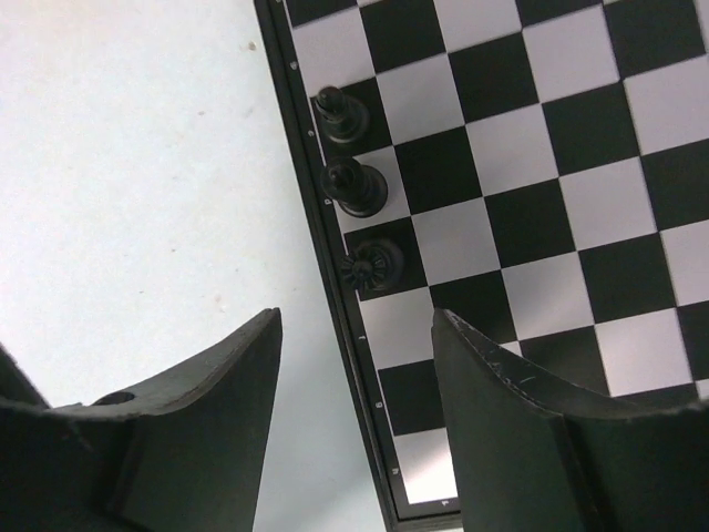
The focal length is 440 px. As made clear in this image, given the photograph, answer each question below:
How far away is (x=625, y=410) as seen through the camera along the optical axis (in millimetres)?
65

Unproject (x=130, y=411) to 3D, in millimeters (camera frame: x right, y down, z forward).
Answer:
(-34, 21, 64)

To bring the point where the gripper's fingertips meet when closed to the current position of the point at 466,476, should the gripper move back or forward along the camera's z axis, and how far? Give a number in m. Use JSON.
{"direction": "back", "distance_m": 0.046}

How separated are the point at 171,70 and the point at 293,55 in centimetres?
8.3

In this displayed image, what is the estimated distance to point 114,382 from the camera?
26.8 centimetres

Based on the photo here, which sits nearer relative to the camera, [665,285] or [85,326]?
[665,285]

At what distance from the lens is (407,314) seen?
216mm

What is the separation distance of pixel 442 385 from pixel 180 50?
0.238 m

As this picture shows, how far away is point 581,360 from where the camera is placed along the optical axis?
204 millimetres

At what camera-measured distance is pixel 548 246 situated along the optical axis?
0.667ft

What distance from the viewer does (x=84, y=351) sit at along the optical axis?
0.270m

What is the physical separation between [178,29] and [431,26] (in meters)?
0.147

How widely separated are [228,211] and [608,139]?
0.651 feet

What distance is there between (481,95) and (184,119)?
16.7 centimetres

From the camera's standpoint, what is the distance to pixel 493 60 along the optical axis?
20.3cm

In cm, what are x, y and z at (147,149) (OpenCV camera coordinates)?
(-12.6, -7.1, 25.6)

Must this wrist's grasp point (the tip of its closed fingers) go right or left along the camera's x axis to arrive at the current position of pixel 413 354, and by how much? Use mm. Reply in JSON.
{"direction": "right", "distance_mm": 28}

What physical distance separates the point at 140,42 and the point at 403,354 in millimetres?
235

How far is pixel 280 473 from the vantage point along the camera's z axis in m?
0.253

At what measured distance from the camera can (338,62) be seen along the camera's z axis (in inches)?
8.45

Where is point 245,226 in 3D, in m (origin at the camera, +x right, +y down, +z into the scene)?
(-0.065, -0.024, 0.248)

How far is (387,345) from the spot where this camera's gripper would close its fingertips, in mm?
74

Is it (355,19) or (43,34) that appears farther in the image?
(43,34)

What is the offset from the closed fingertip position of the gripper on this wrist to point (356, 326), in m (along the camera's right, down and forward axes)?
(0.000, 0.013, 0.071)
